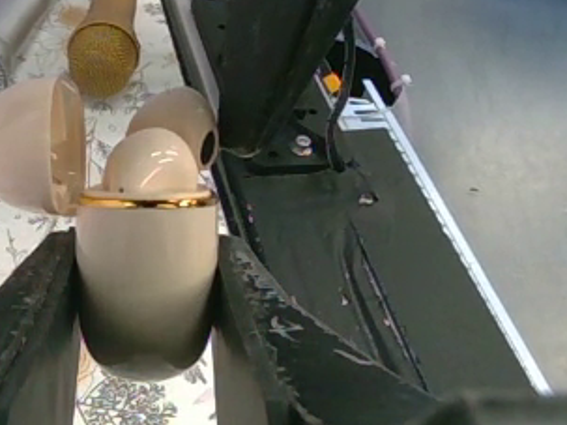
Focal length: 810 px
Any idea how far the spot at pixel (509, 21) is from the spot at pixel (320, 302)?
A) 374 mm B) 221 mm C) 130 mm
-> A) 374 mm
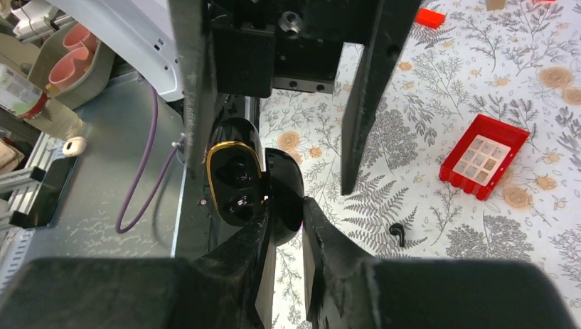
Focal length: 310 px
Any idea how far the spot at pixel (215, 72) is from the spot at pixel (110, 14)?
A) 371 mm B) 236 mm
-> B) 236 mm
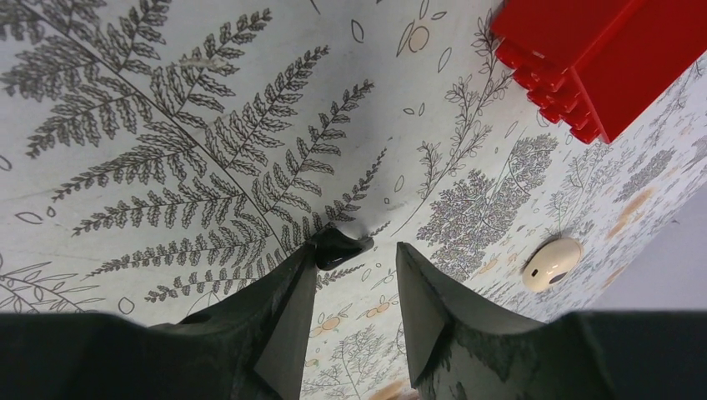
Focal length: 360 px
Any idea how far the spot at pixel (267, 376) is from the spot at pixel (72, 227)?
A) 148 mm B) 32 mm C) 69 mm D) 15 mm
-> C) 69 mm
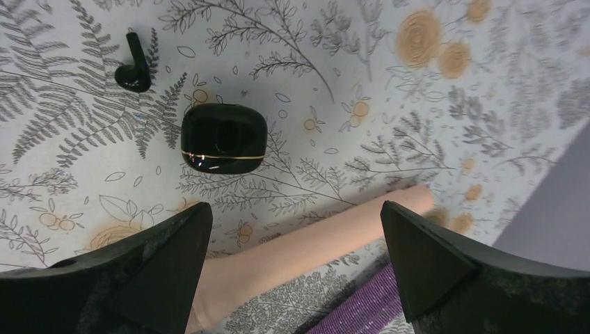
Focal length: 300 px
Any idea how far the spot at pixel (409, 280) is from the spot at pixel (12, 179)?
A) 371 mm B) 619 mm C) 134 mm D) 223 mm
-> D) 223 mm
